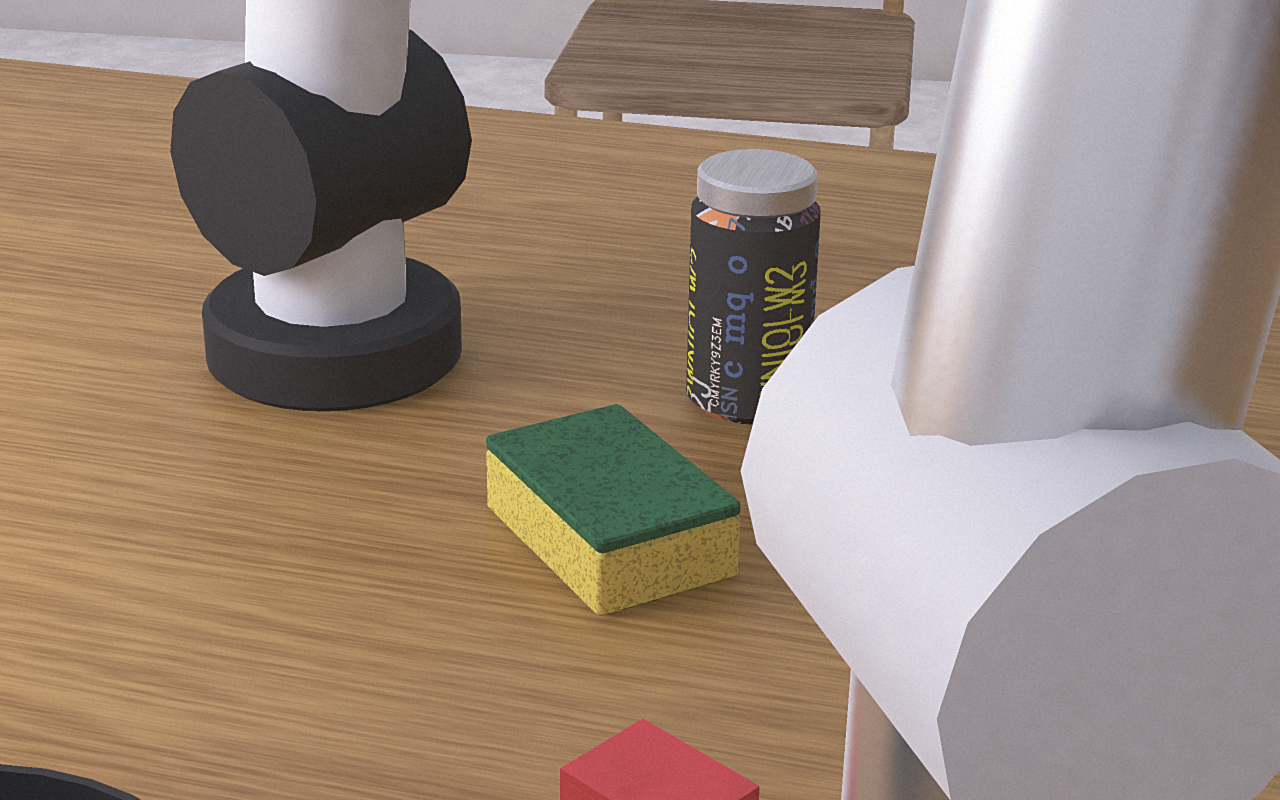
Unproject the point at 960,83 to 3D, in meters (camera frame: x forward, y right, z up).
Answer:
(0.441, 0.070, 0.070)

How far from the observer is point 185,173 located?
38.04 inches

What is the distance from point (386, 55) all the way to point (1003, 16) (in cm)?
55.2

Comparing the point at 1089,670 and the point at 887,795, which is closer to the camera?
the point at 1089,670

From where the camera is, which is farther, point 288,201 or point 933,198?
point 288,201

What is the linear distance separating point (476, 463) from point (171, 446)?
0.475ft

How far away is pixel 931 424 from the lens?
457mm

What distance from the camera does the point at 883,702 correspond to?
46.7 centimetres

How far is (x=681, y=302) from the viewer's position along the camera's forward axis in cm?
110.0

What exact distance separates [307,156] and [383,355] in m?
0.11

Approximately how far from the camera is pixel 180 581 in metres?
0.84

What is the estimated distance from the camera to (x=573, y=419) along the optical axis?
2.932 feet

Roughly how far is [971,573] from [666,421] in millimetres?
550

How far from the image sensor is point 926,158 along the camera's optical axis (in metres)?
1.31

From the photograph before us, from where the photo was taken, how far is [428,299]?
1012 mm

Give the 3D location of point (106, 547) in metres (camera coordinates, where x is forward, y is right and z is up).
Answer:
(0.860, -0.229, -0.063)

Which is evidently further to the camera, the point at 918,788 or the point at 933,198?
the point at 918,788

